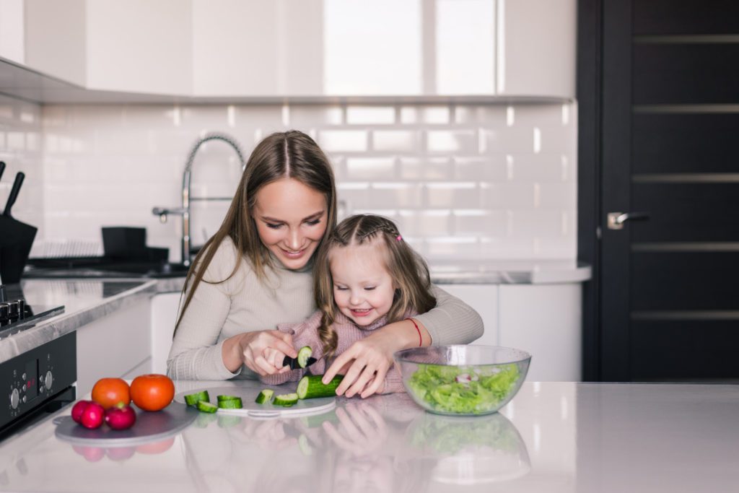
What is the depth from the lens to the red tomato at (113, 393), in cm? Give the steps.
Edge pixels: (91, 393), (130, 393)
Physical span across the line of sight ~ 6.0 cm
Span in pixels = 130 - 91 = 39 px
Focal length ~ 830 px
Depth = focal length * physical span / span in pixels = 830 * 6.0 / 39 = 127.7 cm
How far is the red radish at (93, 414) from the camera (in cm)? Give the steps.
Edge pixels: (92, 402), (92, 429)
Physical span across the line of sight ~ 4.0 cm
Span in pixels = 429 - 402 = 27 px
Depth = focal length * physical span / span in pixels = 830 * 4.0 / 27 = 123.0 cm
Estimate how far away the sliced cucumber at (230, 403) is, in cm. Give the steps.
Edge pixels: (217, 403), (242, 403)
Physical span across the line of sight ~ 4.0 cm
Span in pixels = 242 - 217 = 25 px
Depth = focal length * physical span / span in pixels = 830 * 4.0 / 25 = 132.8 cm
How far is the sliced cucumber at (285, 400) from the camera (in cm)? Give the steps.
Edge pixels: (272, 401), (298, 399)
Physical span across the line of sight ~ 4.2 cm
Span in pixels = sqrt((298 - 272)**2 + (401 - 399)**2) = 26 px
Depth = focal length * physical span / span in pixels = 830 * 4.2 / 26 = 134.1 cm
